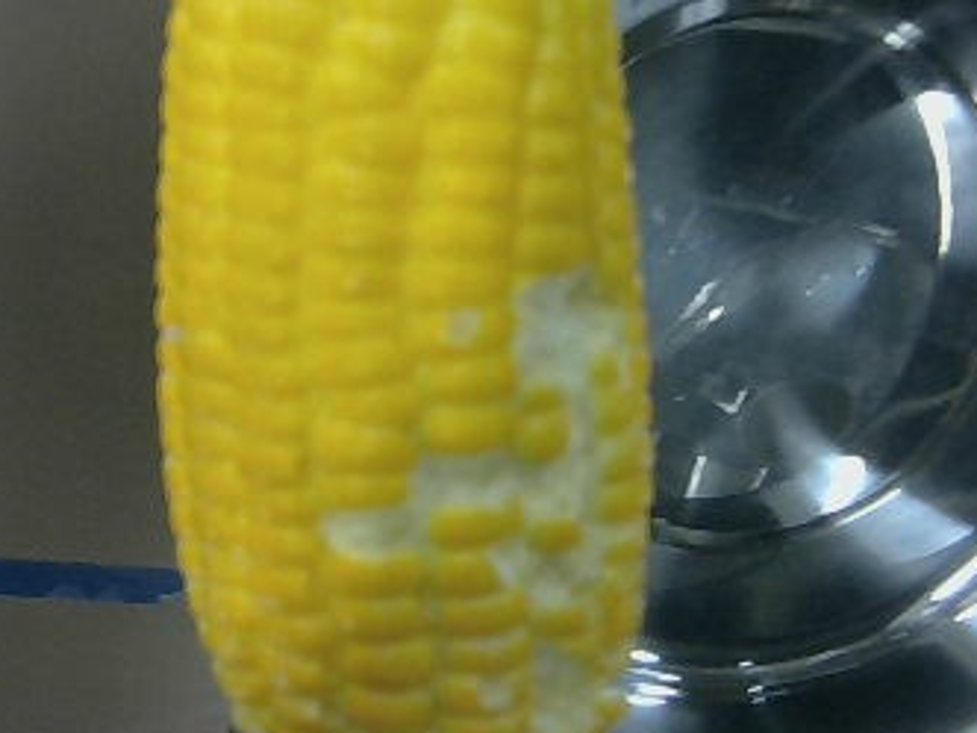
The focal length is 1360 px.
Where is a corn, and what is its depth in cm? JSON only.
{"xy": [401, 369], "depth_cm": 10.9}
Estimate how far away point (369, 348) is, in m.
0.11
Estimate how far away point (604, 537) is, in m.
0.12
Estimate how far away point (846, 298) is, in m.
0.34
